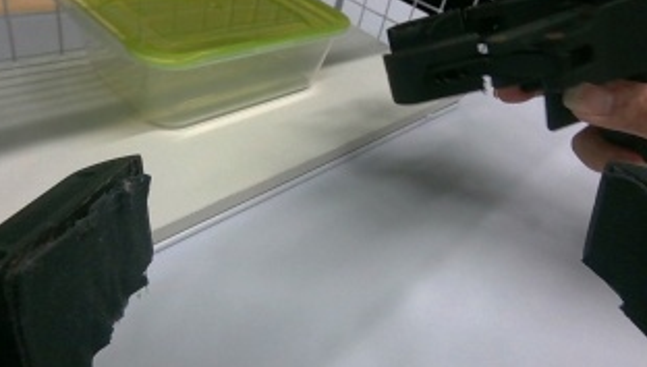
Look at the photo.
Question: I'm trying to figure out if point (200, 21) or point (113, 156) is closer to the camera. Which?
Answer: point (113, 156)

Question: How much is the distance from point (531, 355) to point (200, 21)? Give it in inches.
Answer: 11.2

Question: How far away from the viewer does point (345, 46) sit? Give it in inches.
Answer: 15.1

